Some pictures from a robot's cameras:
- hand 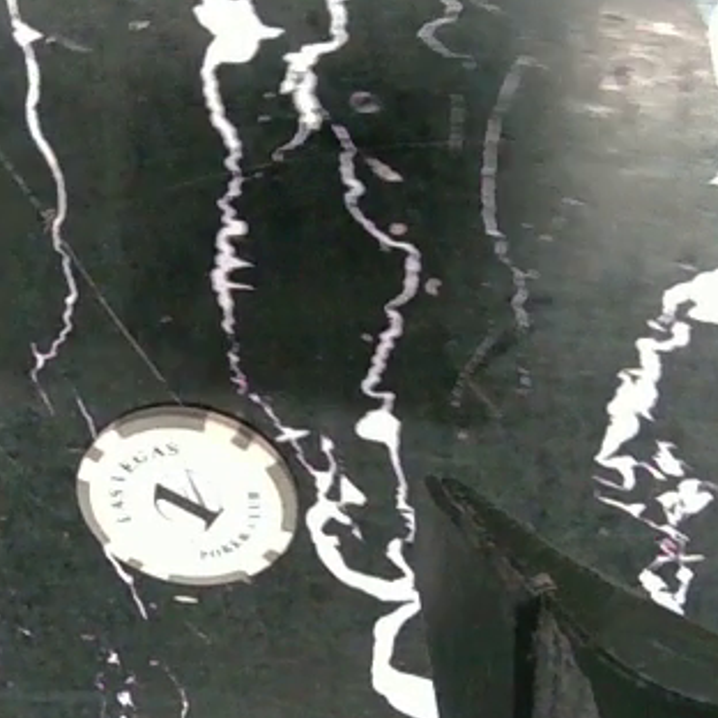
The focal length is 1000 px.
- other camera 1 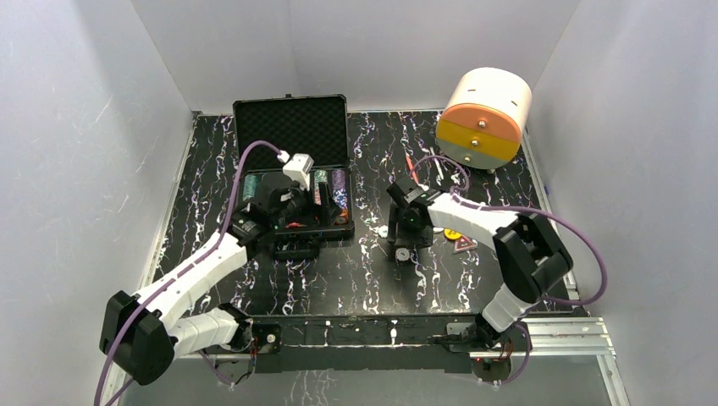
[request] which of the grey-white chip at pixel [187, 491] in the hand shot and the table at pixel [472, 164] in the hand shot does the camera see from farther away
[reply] The grey-white chip.
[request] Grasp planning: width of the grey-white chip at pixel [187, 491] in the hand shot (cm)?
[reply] 4.0 centimetres.
